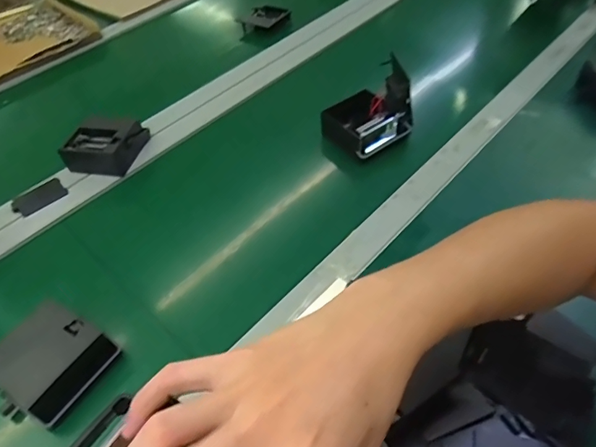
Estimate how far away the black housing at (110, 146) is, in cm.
65.1
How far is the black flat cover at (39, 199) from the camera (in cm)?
62.1
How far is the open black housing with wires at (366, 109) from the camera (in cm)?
65.6
